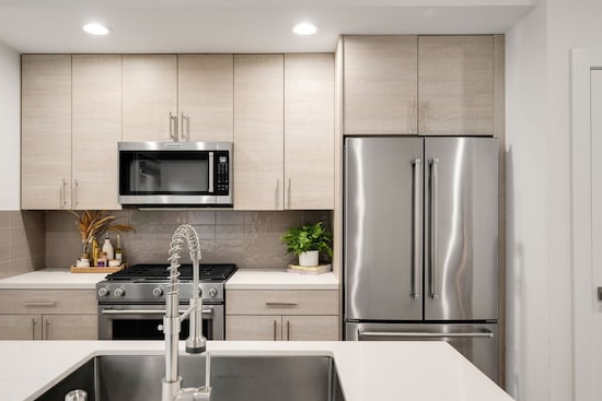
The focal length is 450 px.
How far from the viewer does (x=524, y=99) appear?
2512mm

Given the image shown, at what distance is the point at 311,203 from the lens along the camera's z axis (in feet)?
9.95

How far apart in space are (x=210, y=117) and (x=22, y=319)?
1714 millimetres

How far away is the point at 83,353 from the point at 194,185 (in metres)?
1.62

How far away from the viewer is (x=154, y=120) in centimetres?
305

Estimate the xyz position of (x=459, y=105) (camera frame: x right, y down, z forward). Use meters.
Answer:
(0.94, -0.56, 2.73)

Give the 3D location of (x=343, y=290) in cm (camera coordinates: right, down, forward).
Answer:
(25, 53, 268)

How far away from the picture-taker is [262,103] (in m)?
3.05

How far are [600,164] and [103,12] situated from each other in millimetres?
2677

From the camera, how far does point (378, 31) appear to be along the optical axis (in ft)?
8.85

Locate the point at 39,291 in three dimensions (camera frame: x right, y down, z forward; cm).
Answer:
(-159, 55, 271)

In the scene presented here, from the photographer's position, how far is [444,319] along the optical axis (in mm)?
2589

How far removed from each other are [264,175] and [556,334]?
1.89m

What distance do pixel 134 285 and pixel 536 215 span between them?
229 cm

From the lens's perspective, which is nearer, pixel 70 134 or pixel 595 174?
pixel 595 174

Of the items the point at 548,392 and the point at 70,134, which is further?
the point at 70,134

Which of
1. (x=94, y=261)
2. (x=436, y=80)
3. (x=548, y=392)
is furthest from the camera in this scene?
(x=94, y=261)

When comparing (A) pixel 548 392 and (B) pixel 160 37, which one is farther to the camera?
(B) pixel 160 37

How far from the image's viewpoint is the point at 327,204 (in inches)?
119

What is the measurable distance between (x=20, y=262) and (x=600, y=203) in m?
3.50

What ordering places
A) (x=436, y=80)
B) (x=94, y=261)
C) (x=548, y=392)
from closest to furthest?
(x=548, y=392), (x=436, y=80), (x=94, y=261)

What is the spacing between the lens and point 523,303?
98.1 inches

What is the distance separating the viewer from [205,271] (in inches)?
117
